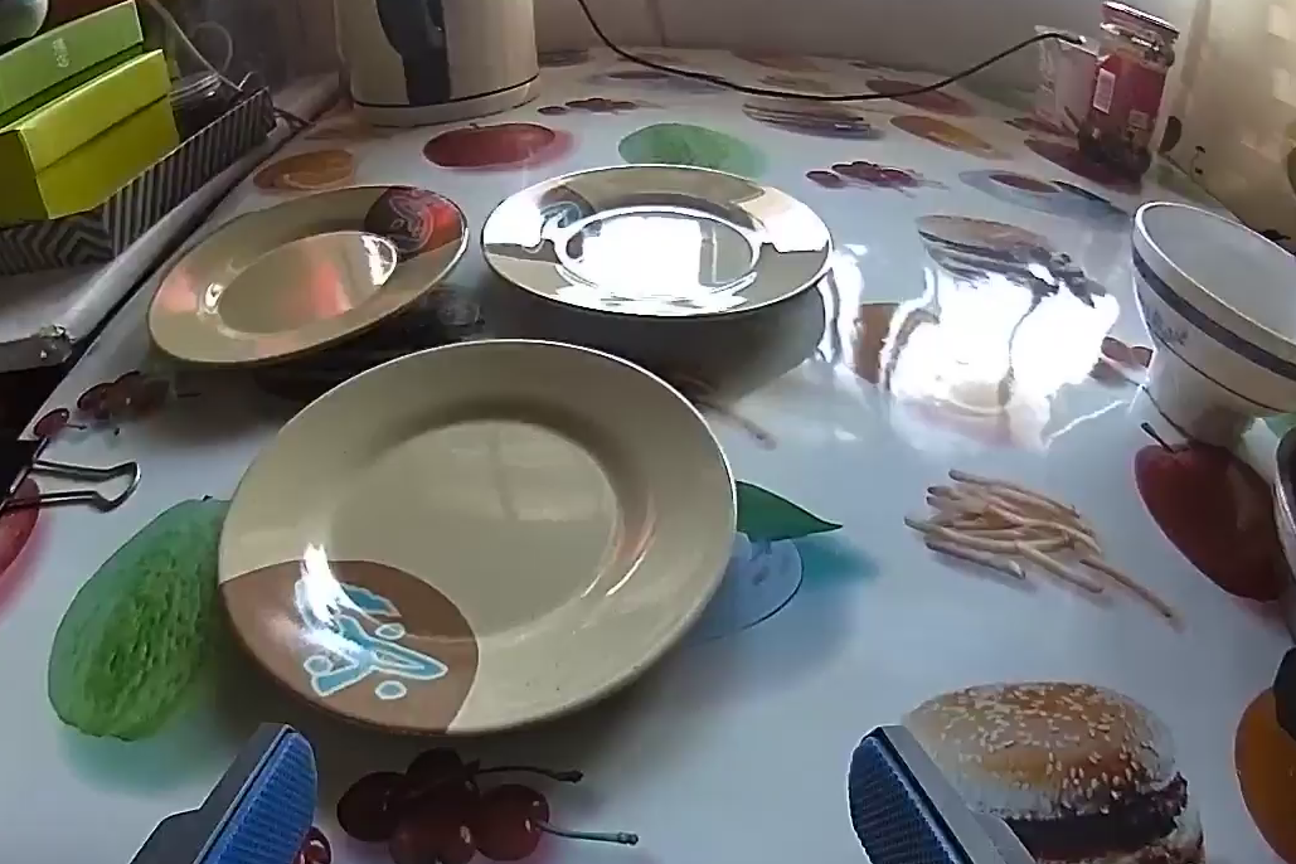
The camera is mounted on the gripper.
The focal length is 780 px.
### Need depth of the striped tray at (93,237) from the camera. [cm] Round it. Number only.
38

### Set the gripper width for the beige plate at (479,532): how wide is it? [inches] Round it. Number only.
6

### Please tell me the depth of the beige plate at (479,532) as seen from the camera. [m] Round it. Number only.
0.22

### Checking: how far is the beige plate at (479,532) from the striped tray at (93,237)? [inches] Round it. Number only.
14

